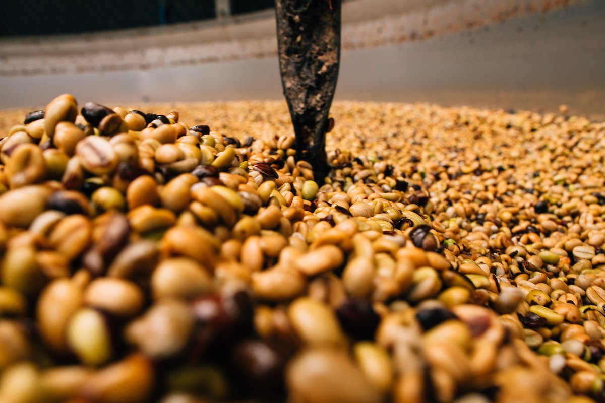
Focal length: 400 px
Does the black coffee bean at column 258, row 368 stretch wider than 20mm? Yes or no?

No.

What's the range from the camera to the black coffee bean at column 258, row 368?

Estimated at 6.2cm.

